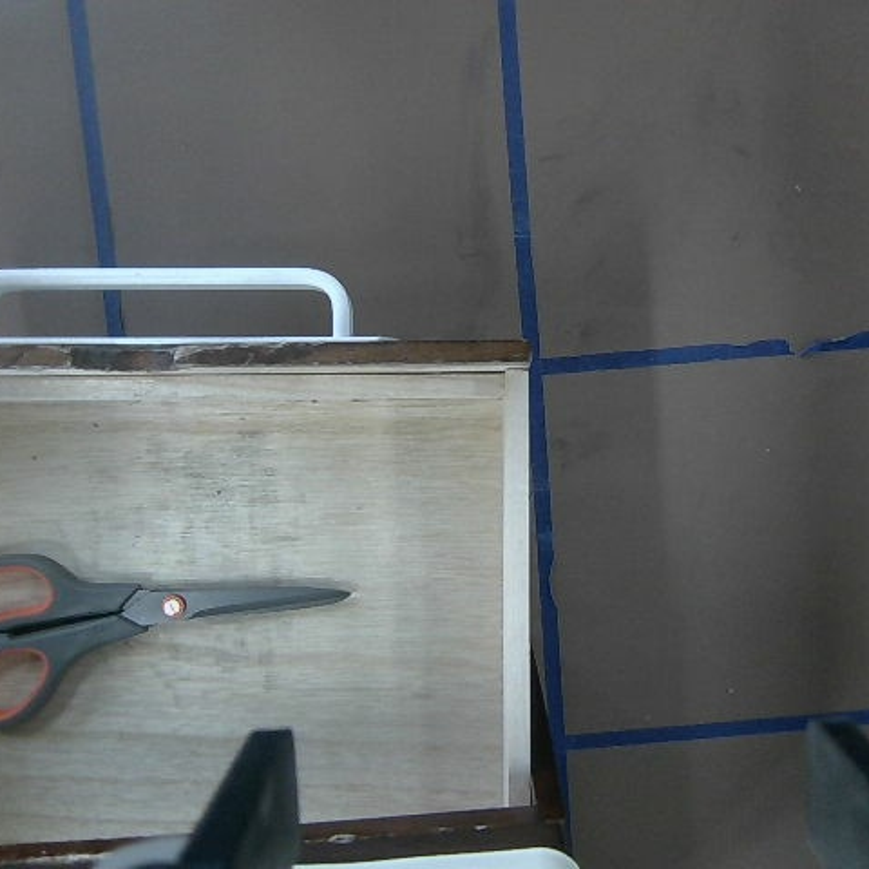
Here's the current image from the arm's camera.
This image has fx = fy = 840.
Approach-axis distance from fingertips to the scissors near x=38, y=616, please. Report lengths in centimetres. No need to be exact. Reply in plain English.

In the gripper's forward direction, the gap from the tips to the scissors near x=38, y=616 measures 22 cm.

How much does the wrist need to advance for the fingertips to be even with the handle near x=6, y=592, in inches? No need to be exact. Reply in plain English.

In the gripper's forward direction, the gap from the tips to the handle near x=6, y=592 measures 9 in.

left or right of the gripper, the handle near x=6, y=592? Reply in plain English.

Relative to the gripper, the handle near x=6, y=592 is on the left.

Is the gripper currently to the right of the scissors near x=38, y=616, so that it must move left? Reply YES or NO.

YES

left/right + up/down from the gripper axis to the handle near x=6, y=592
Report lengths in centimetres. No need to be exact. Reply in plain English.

In the tool frame, pointing the fingers straight at the handle near x=6, y=592 calls for a shift of 23 cm to the left and 4 cm down.

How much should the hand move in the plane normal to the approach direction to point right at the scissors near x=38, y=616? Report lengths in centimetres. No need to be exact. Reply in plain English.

Aligning the claw with the scissors near x=38, y=616 in the end effector's frame takes 22 cm to the left and 5 cm down.

